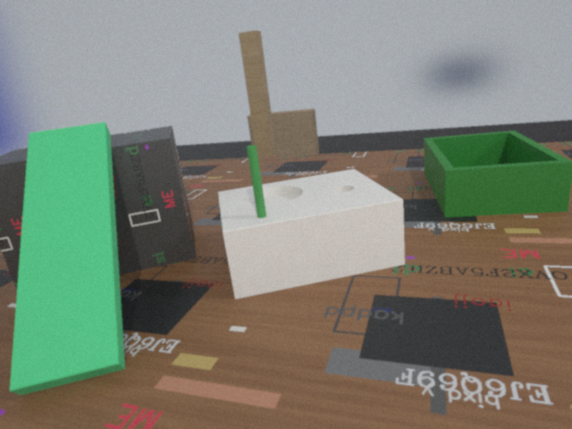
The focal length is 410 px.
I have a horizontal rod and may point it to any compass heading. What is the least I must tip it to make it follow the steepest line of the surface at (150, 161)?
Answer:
90°.
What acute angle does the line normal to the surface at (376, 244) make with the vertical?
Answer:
90°.
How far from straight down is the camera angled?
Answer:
70°.
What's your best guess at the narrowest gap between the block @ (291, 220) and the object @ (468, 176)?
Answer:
6.2 centimeters.
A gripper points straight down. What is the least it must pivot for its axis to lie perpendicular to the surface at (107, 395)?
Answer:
0°.
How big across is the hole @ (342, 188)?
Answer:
1.5 centimeters.
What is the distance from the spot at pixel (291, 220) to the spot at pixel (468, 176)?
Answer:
15.4 centimeters.
